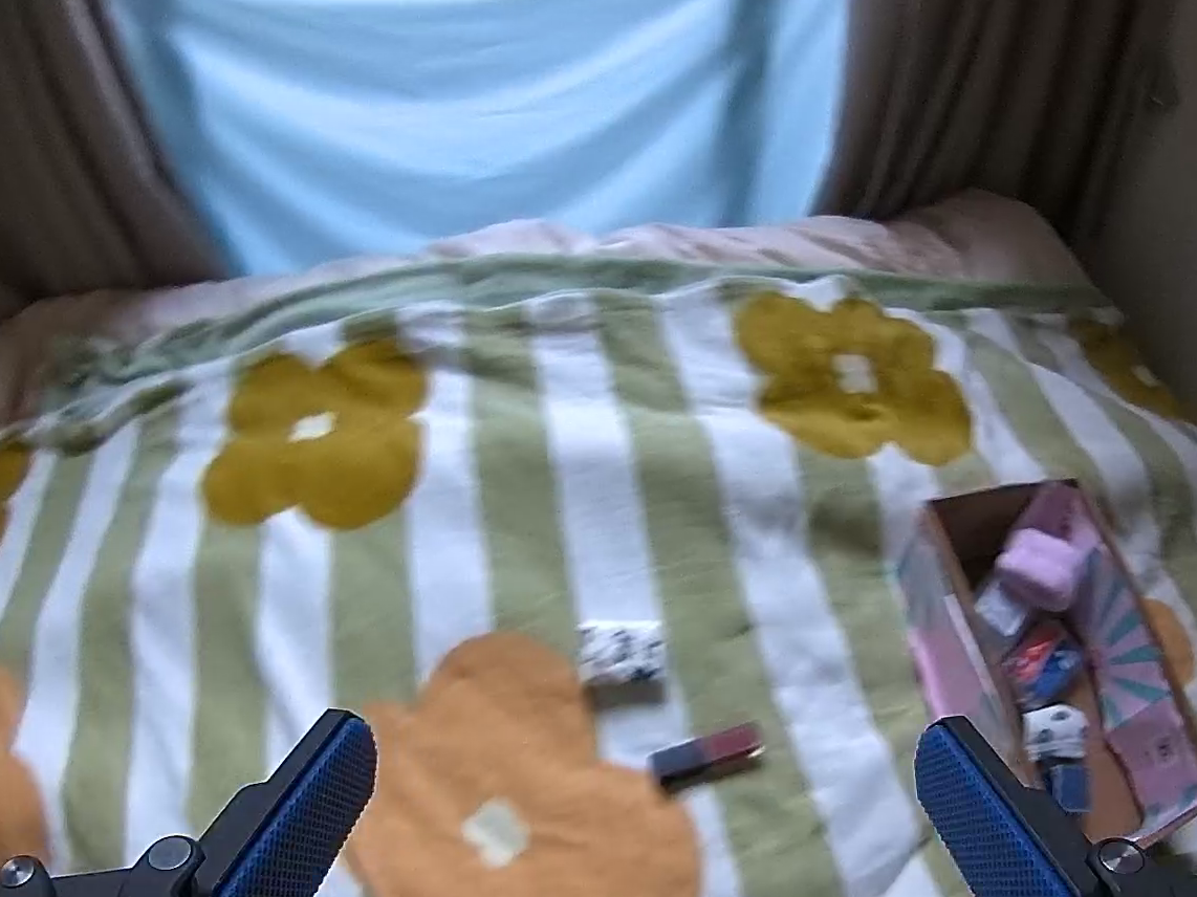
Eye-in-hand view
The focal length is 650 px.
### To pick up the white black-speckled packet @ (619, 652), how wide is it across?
Looks like 0.066 meters.

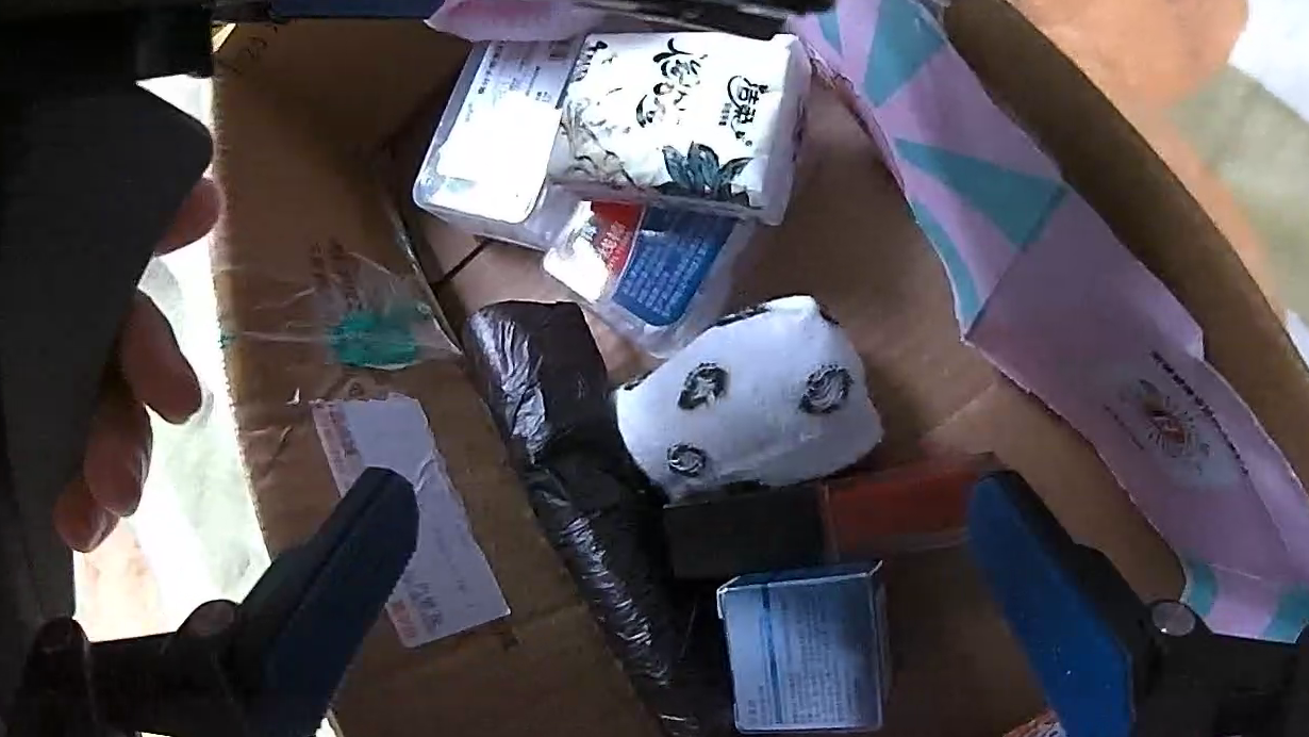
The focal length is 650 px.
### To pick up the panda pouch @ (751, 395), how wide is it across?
Looks like 0.041 meters.

